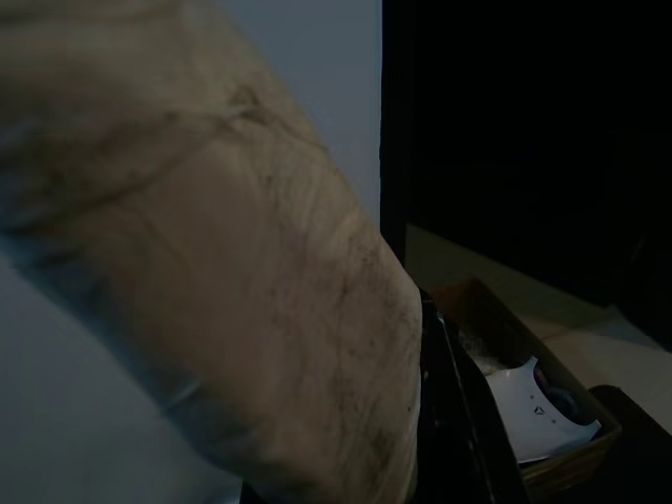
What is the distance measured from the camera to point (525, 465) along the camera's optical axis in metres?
0.676

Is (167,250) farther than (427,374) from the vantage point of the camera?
No

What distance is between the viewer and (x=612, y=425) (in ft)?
2.254

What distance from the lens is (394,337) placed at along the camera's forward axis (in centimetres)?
6.4

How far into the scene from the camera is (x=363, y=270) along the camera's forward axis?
63mm

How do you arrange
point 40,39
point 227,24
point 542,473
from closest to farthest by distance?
1. point 40,39
2. point 227,24
3. point 542,473

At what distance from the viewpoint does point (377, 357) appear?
0.204 ft

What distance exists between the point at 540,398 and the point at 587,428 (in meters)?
0.091

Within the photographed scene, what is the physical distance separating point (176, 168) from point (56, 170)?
0.040 ft

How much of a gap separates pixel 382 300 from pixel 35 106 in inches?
1.92

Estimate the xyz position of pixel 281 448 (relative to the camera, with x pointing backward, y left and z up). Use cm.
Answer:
(-5.7, 0.8, -2.7)

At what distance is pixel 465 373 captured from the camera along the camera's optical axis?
2.97 inches

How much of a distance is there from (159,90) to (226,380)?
0.119 ft

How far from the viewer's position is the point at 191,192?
51mm

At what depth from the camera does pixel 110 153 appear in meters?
0.046

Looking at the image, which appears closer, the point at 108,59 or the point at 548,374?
the point at 108,59

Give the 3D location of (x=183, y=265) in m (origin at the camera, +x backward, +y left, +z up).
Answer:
(-0.050, 0.018, -0.002)

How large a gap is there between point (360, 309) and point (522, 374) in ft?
2.837

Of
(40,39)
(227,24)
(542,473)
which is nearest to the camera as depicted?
(40,39)

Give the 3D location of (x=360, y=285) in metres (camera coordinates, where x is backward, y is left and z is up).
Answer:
(-0.063, -0.003, -0.005)

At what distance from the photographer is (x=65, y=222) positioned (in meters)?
0.045

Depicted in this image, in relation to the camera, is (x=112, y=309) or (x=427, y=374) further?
(x=427, y=374)
